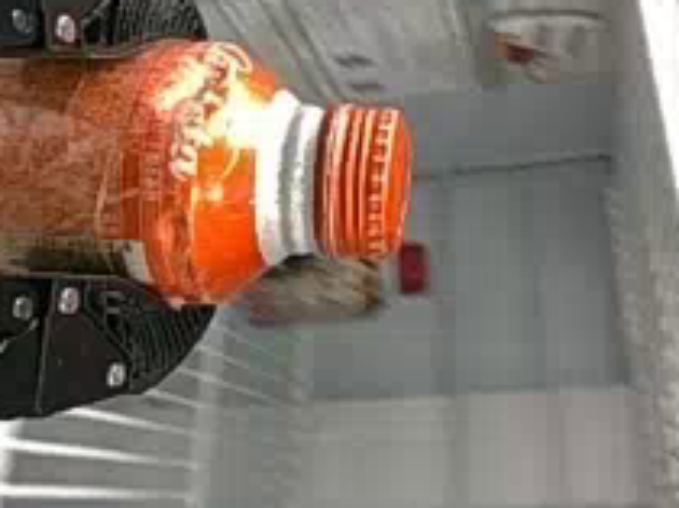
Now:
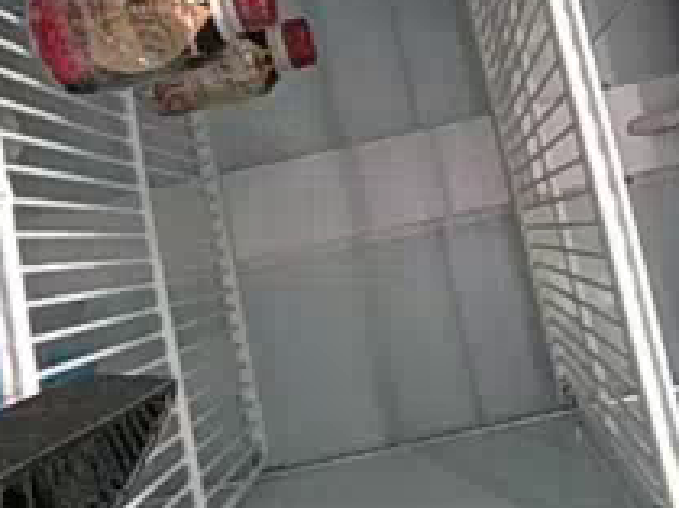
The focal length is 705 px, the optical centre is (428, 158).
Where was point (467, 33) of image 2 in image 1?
[613, 290]
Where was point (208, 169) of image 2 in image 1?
[299, 395]
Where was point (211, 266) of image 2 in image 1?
out of view
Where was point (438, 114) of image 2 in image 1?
[568, 375]
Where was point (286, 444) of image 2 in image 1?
out of view
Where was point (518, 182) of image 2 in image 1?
[660, 480]
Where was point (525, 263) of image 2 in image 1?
out of view
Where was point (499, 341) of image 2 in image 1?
out of view
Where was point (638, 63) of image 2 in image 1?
out of view
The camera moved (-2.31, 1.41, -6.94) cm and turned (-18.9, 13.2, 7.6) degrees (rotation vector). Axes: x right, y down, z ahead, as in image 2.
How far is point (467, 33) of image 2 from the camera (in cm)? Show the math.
In image 1: (613, 290)
Lens distortion: small
With the camera's turn undone = (613, 290) rotated by (18.9, -13.2, -7.6) degrees = (445, 40)
Shift in x = 445 − 467 = -22 px
Pixels from centre = 445 − 428 = 17 px
Depth = (focal length × move right − pixels from centre × move ahead) / shift = (705 × (-2.31) − 17 × (-6.94)) / (-22) = (-1628.55 − (-117.98)) / (-22) = -1510.57 / (-22) = 68.7 cm
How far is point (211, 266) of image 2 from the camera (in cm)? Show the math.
In image 1: out of view, so can't triangulate
Estimated depth ≈ 64.4 cm
